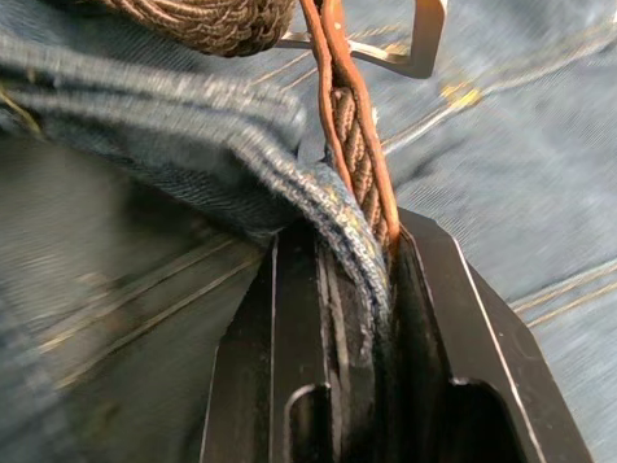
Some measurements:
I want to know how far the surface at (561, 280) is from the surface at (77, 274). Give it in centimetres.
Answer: 15.6
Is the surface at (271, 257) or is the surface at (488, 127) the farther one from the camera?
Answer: surface at (488, 127)
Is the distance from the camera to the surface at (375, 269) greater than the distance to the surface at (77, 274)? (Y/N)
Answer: N.
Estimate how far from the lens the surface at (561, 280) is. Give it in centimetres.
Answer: 17.8
